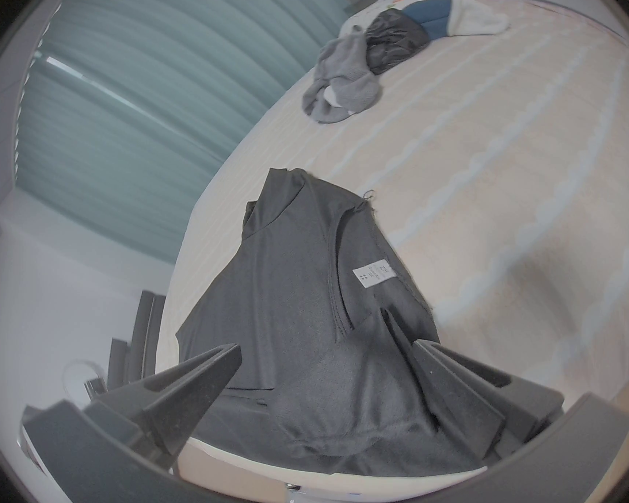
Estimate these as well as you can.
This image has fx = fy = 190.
Query: Depth of the surface at (312,208) from the viewer, in m? Roughly is fine.
Result: 0.26 m.
Query: What's nearer the camera in this picture, the surface at (175,120) or the surface at (427,368)?
Result: The surface at (427,368).
Query: How far away from the viewer does the surface at (411,338) sit, in m? Roughly is fine.
Result: 0.11 m.
Query: Distance of the surface at (292,226) from the lens, in m? Roughly is fine.
Result: 0.27 m.
Query: please estimate depth for the surface at (297,137)
[m] Roughly is fine.
Result: 0.42 m.
Query: Looking at this photo, what's the depth of the surface at (401,332), in m? Roughly is fine.
Result: 0.12 m.
Query: Measure how far the surface at (297,137) and the surface at (312,208) are from each other. [m] Roughly is fine.
Result: 0.28 m.
